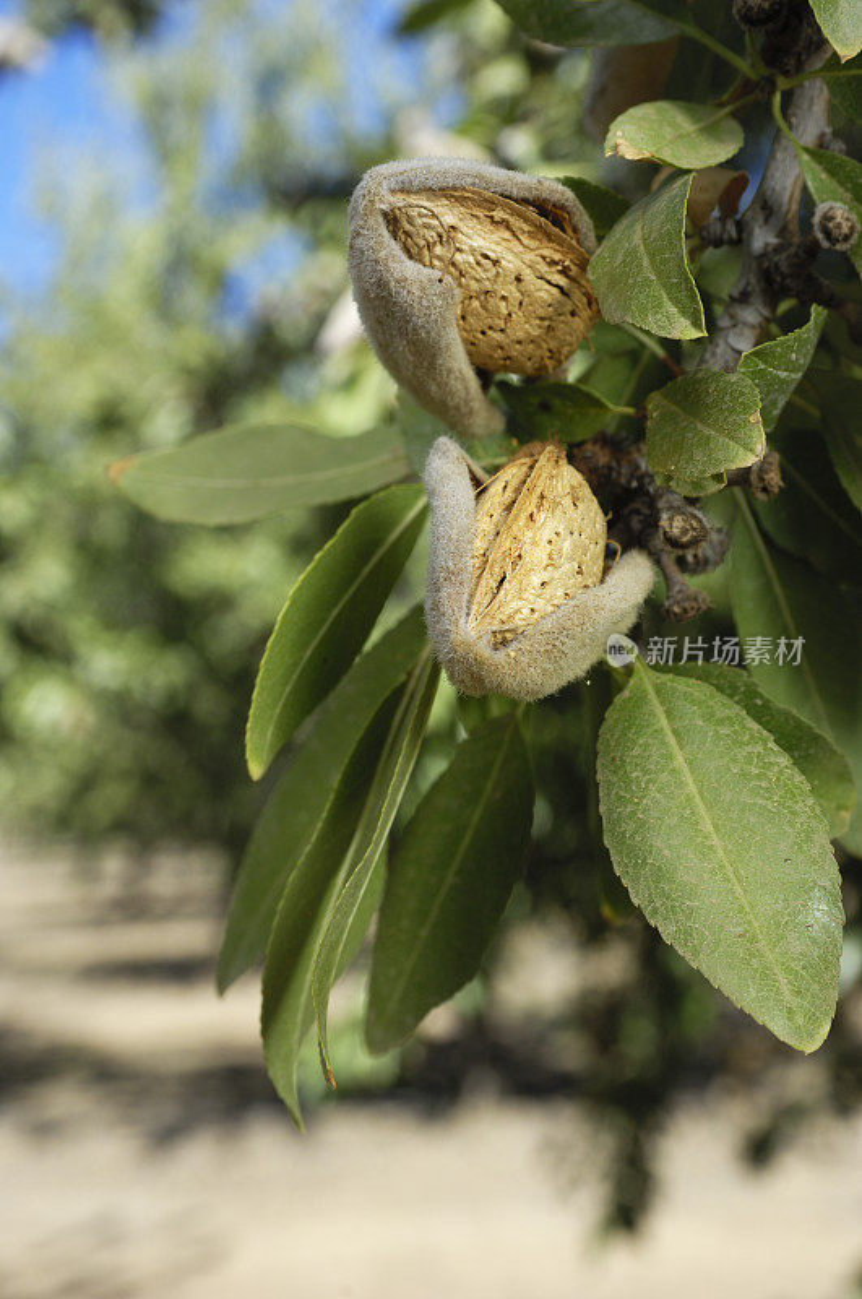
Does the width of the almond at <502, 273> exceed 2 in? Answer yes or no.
No.
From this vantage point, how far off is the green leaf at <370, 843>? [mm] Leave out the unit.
228
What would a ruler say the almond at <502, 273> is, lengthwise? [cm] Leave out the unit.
3.4
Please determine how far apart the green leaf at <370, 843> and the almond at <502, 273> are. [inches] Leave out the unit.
3.2
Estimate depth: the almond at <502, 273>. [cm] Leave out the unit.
24.1
